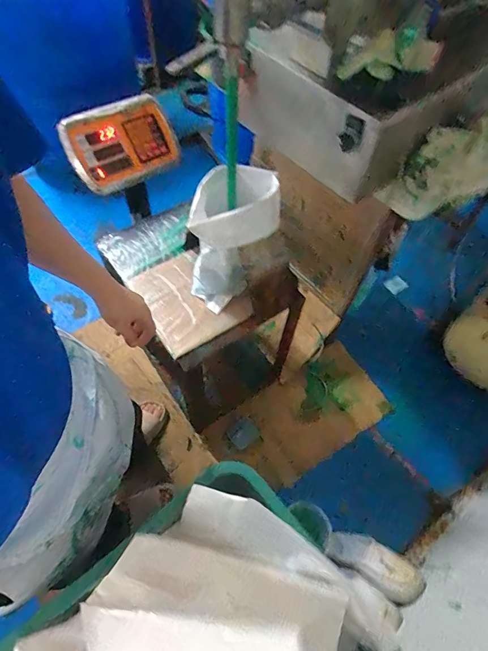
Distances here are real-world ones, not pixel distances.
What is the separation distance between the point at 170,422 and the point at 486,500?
3.035 ft

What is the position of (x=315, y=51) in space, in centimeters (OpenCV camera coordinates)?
(10.4, -39.6, 54.5)

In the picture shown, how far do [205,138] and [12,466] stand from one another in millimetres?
1812

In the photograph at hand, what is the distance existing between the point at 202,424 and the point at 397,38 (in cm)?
101.9

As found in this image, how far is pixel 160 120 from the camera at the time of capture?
87.1 cm

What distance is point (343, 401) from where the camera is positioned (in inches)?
49.20

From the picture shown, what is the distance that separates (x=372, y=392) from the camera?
4.162ft

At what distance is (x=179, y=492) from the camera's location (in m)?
1.065

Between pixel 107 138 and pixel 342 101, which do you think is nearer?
pixel 342 101

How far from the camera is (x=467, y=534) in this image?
95.8 cm

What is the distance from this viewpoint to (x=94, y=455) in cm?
48.7

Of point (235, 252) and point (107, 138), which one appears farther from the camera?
point (107, 138)

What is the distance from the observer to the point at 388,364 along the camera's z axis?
1.399m

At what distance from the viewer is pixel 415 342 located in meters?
1.339

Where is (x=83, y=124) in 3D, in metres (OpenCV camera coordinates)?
(-0.338, -0.423, 0.795)

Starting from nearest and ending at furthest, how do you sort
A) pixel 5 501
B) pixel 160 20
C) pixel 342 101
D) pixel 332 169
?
pixel 5 501, pixel 342 101, pixel 332 169, pixel 160 20

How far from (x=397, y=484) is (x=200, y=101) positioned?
6.093ft

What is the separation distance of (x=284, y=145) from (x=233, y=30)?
0.862 ft

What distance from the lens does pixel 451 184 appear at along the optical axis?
65.7 centimetres

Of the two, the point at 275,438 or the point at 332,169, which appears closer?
the point at 332,169

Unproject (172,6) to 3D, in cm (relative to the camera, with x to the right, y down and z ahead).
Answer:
(-28.1, -125.0, 147.8)

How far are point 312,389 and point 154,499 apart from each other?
57.9 cm

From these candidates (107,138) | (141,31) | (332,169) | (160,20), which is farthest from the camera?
(141,31)
